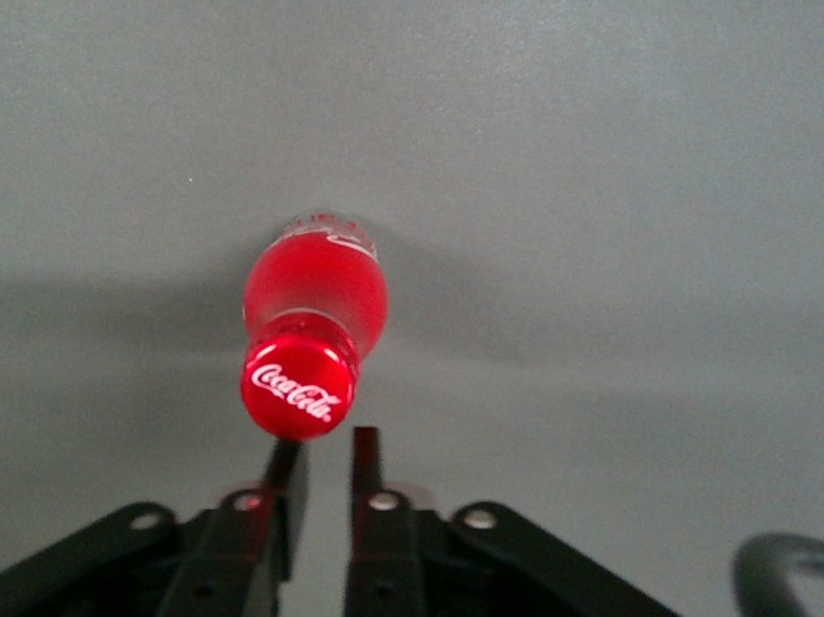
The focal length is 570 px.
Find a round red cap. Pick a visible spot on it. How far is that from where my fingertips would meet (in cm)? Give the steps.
Where the fingertips would meet: pixel (322, 458), depth ≈ 15.5 cm
Round red cap: pixel (300, 380), depth ≈ 12.3 cm
Ahead = object depth - fingertip depth = 12.3 - 15.5 = -3.2 cm
Right of the fingertips ≈ -0.3 cm
Down from the fingertips ≈ -2.8 cm
Distance = √(ahead² + right² + down²) = √((-3.2)² + (-0.3)² + (-2.8)²) = 4.3 cm
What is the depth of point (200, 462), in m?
0.328
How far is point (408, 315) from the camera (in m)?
0.316
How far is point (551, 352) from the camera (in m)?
0.324
